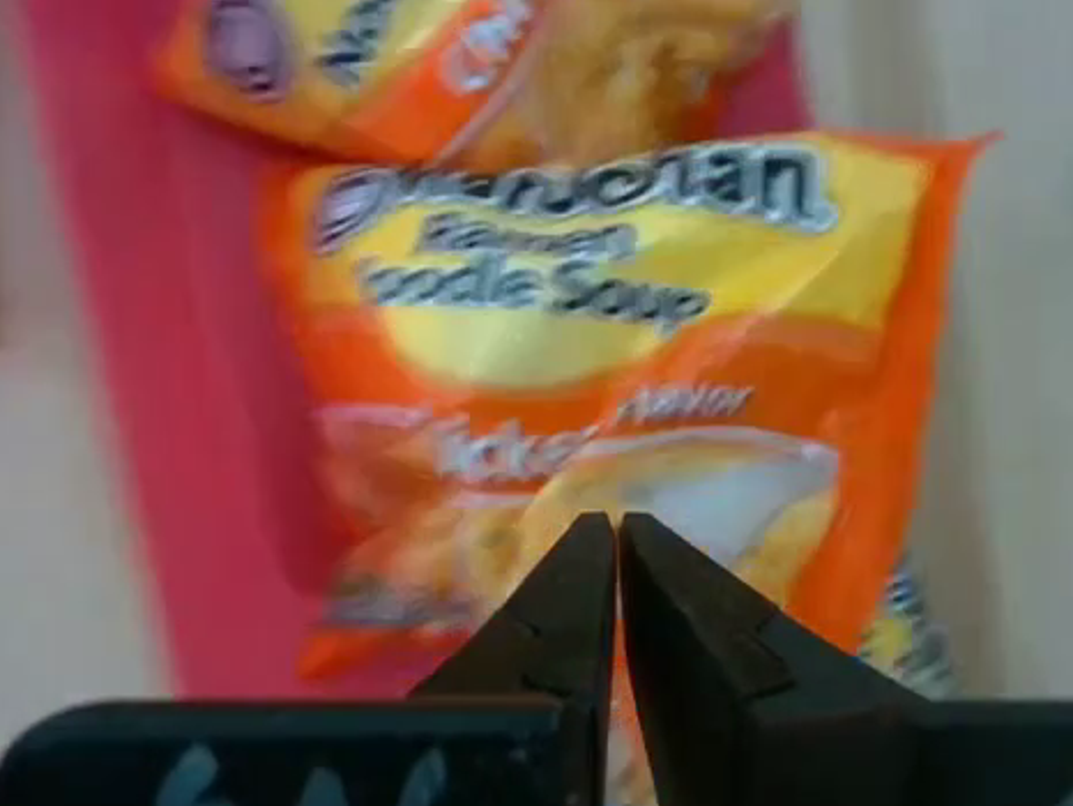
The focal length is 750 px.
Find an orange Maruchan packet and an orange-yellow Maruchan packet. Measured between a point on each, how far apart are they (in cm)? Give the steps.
Orange Maruchan packet: at (622, 337), depth: about 12.0 cm
Orange-yellow Maruchan packet: at (468, 81), depth: about 13.6 cm
Difference across the image: about 5.5 cm
Depth difference = 13.6 - 12.0 = 1.6 cm
Total distance = sqrt(difference across the image^2 + depth difference^2) = sqrt(5.5^2 + 1.6^2) = 5.7 cm
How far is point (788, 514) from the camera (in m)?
0.12
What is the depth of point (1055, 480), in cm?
23.8
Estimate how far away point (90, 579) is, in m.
0.17
